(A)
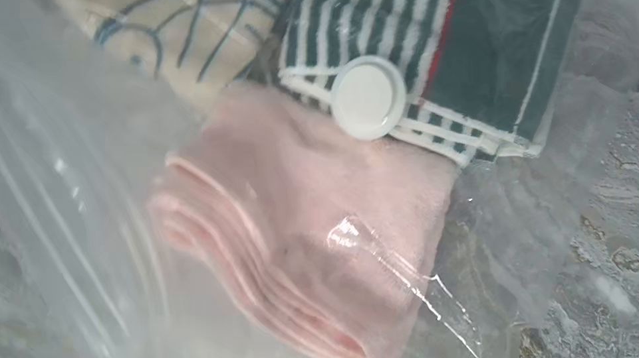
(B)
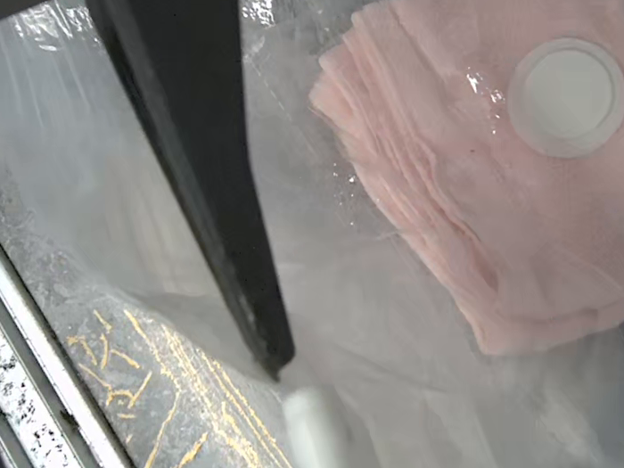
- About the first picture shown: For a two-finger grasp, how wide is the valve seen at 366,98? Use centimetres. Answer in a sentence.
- Measured across, the valve seen at 366,98 comes to 5.6 centimetres.
